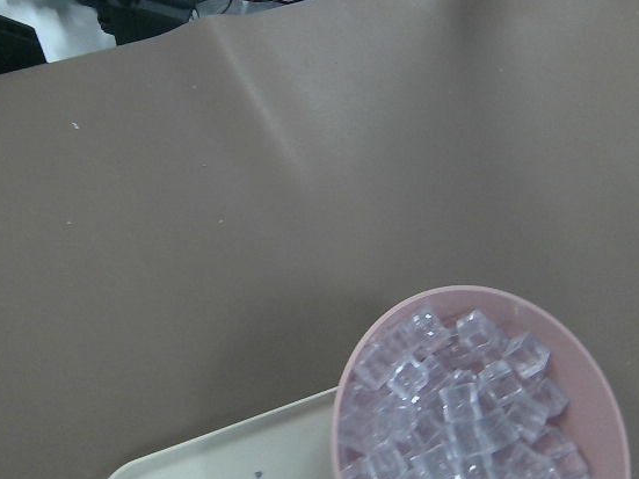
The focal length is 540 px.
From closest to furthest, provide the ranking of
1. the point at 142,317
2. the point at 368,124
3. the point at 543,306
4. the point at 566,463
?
1. the point at 566,463
2. the point at 142,317
3. the point at 543,306
4. the point at 368,124

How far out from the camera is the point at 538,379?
39.7cm

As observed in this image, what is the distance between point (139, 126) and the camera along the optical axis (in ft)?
1.595

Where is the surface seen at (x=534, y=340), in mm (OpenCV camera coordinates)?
(156, 73, 397)

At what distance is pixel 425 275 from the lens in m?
0.488

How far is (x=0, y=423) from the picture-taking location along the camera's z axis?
1.221 feet

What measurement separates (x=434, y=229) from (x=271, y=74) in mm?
221

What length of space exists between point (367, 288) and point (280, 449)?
0.497ft

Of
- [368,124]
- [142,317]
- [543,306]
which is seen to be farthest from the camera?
[368,124]

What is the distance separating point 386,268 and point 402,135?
14.5 cm

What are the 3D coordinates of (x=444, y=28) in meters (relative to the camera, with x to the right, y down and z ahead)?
(0.140, -0.236, 0.610)

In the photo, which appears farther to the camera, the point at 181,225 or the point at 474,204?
the point at 474,204

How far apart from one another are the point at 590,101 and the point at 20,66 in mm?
597

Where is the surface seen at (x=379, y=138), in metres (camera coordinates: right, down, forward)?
(0.059, -0.100, 0.535)

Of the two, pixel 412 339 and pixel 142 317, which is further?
pixel 142 317

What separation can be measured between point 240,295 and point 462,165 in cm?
25.9

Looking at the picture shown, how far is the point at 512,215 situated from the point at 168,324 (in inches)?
13.30

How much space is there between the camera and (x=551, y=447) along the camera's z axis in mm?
384

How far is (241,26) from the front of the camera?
554 mm

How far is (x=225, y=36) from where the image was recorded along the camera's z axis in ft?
1.787

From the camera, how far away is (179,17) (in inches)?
21.35

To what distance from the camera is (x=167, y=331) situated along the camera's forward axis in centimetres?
42.2

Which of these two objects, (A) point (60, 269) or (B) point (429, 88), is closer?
(A) point (60, 269)
